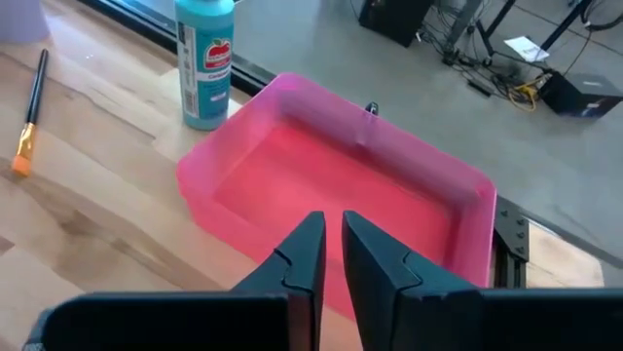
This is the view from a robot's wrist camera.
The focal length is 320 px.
Question: For the pink tray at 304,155, what's the left/right correction for the gripper in centimeters?
Answer: left by 1.7 cm

Question: The blue bottle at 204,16 closer than 50 cm to the fingertips?
A: No
B: Yes
Answer: B: Yes

Question: Determine whether the orange-tipped brush at 20,166 is within 40 cm of the end-effector fingertips.
A: Yes
B: No
Answer: A: Yes

Question: After going 15 cm forward, am I still short of the pink tray?
A: No
B: Yes
Answer: B: Yes

